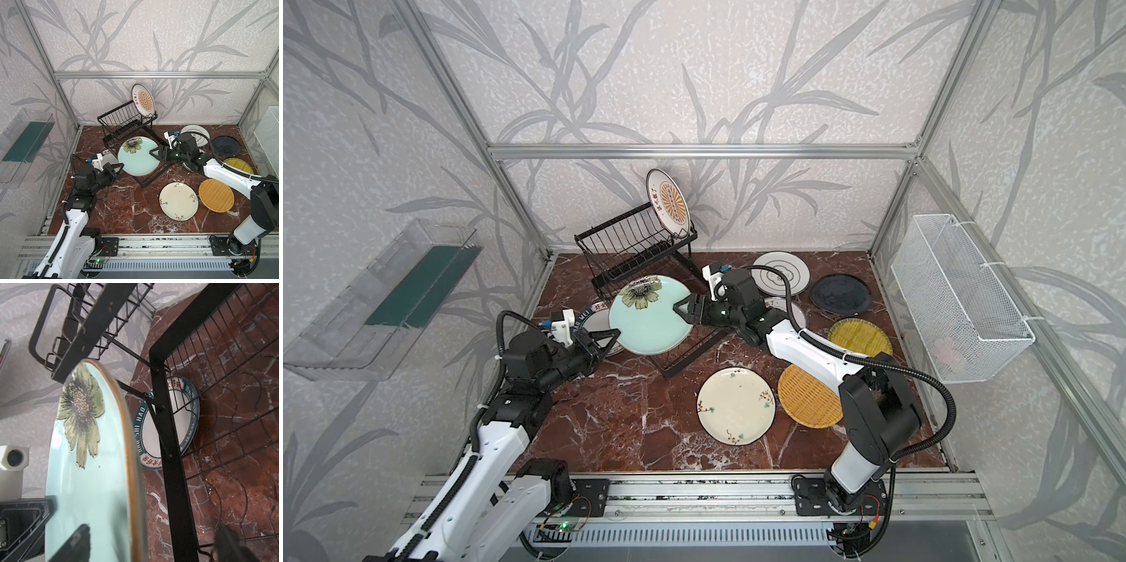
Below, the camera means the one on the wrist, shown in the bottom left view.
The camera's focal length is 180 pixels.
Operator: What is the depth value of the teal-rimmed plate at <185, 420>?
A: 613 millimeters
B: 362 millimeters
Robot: B
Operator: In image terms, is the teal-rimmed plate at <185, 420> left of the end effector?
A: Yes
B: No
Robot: B
